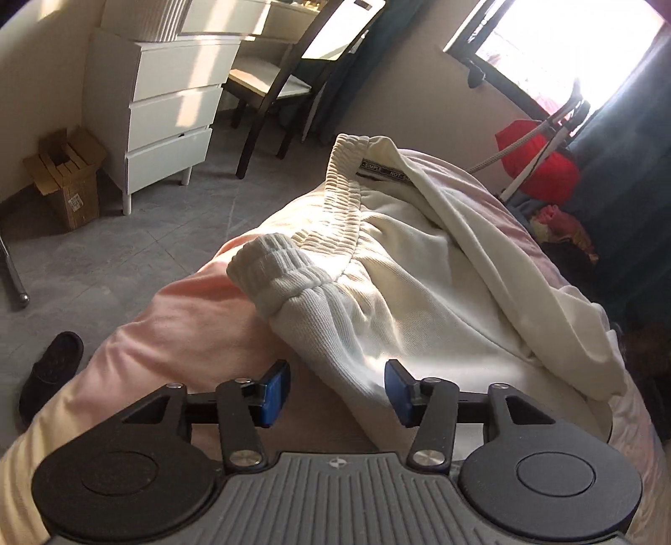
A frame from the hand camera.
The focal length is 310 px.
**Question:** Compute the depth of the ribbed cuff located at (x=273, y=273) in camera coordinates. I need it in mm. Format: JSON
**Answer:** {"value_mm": 174}

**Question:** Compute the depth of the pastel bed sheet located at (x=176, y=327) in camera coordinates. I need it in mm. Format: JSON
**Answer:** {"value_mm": 205}

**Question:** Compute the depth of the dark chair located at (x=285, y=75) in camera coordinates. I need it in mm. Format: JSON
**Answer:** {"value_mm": 952}

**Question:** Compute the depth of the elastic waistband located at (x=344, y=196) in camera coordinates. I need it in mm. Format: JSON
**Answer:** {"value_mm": 338}

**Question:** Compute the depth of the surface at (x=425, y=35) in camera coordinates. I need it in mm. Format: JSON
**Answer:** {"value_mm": 1263}

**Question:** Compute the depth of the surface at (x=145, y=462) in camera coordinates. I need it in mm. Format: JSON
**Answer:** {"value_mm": 52}

